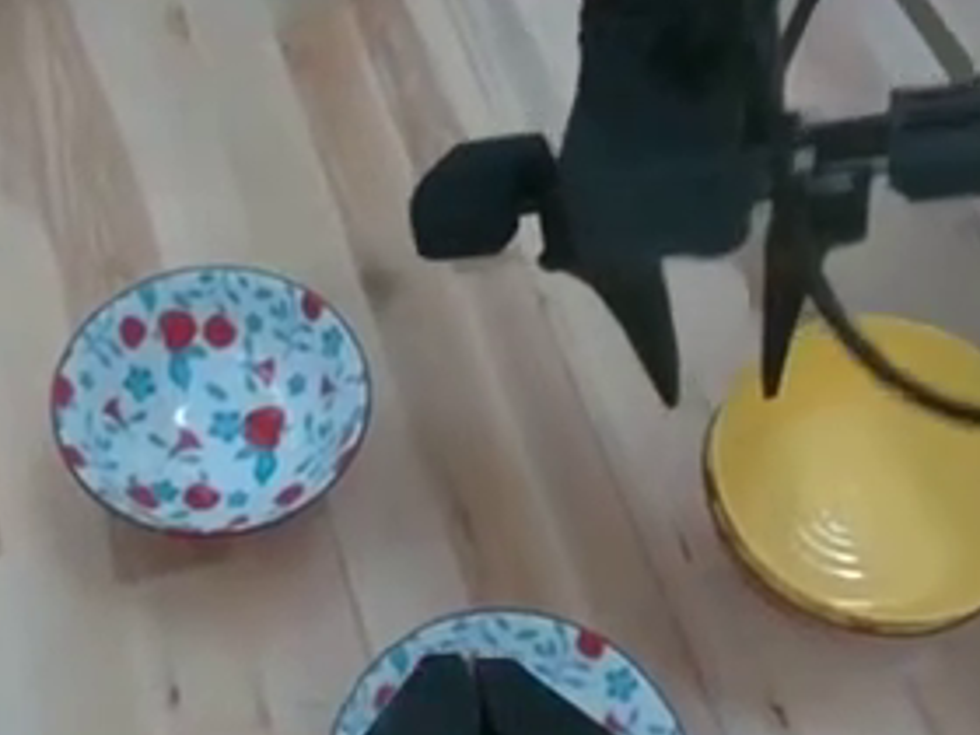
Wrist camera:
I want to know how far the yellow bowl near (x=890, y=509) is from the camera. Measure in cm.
44.1 centimetres.
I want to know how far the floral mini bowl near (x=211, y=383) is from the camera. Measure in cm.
48.2 centimetres.
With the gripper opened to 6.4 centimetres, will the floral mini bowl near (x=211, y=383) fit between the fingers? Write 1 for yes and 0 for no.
0
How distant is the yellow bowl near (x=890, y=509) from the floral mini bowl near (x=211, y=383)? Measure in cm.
That's roughly 27.8 centimetres.
